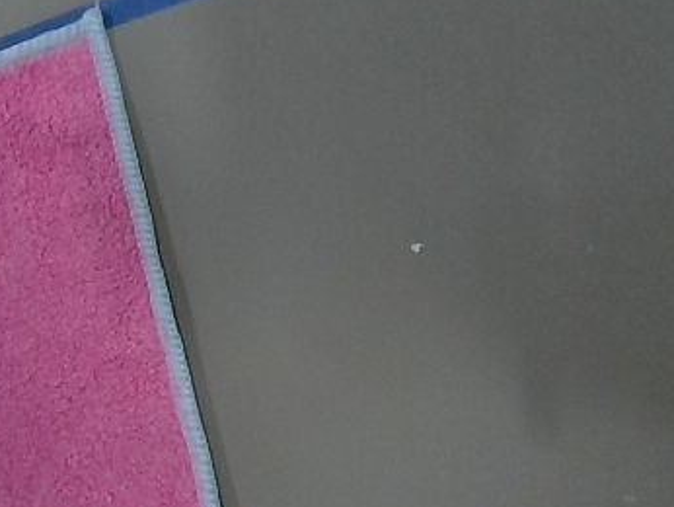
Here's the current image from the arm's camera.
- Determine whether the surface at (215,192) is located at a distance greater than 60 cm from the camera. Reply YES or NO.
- NO
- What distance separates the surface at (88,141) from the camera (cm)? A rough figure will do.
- 28 cm
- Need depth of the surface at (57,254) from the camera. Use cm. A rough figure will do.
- 29 cm
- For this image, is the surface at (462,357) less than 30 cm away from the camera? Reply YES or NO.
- YES
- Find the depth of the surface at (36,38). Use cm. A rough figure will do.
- 28 cm
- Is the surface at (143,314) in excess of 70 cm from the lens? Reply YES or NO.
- NO
